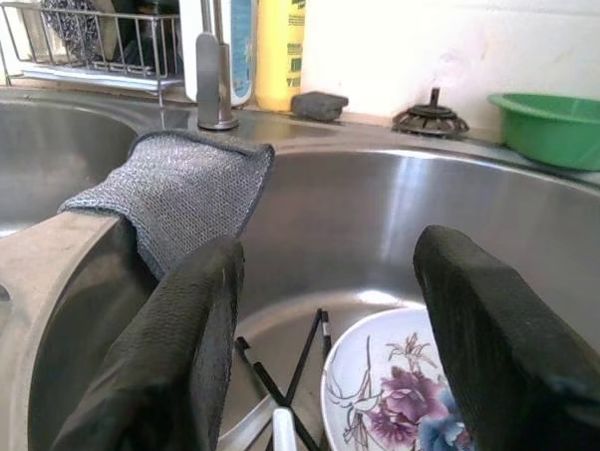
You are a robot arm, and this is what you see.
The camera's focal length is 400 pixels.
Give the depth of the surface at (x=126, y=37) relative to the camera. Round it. About 42 cm
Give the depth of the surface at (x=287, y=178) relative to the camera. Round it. About 35 cm
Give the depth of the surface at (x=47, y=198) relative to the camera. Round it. About 46 cm
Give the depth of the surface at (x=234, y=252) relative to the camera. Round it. About 9 cm
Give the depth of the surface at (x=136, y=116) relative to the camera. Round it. About 41 cm
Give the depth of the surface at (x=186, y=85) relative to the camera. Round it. About 43 cm
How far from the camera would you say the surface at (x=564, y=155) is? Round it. About 32 cm
